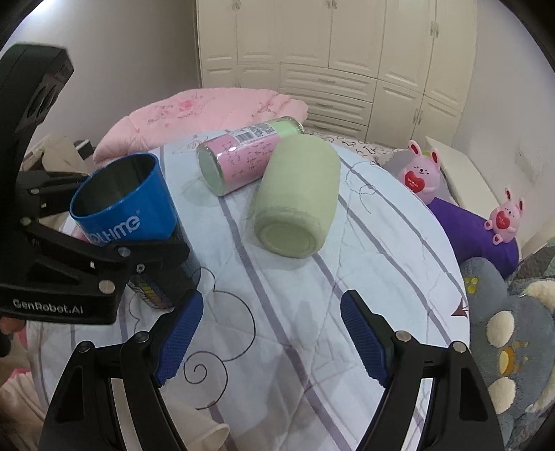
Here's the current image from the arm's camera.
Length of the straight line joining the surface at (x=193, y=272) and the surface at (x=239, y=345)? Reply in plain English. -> Straight-line distance, the surface at (x=193, y=272) to the surface at (x=239, y=345): 6.5 cm.
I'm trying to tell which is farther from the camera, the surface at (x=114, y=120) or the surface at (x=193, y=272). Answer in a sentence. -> Of the surface at (x=114, y=120) and the surface at (x=193, y=272), the one with the larger depth is the surface at (x=114, y=120).
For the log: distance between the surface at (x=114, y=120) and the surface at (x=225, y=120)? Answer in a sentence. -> The vector from the surface at (x=114, y=120) to the surface at (x=225, y=120) has a length of 184.4 cm.
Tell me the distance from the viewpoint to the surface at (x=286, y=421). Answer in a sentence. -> The camera is separated from the surface at (x=286, y=421) by 9.9 cm.
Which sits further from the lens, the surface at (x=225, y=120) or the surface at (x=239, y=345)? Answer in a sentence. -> Of the two, the surface at (x=239, y=345) and the surface at (x=225, y=120), the farther is the surface at (x=225, y=120).
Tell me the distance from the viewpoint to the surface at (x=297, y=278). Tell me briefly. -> The surface at (x=297, y=278) sits 17.8 cm from the camera.
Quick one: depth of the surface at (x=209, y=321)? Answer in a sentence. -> The camera is separated from the surface at (x=209, y=321) by 14.8 cm.
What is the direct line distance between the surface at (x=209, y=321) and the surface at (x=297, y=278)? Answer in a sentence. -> The actual distance between the surface at (x=209, y=321) and the surface at (x=297, y=278) is close to 7.8 cm.
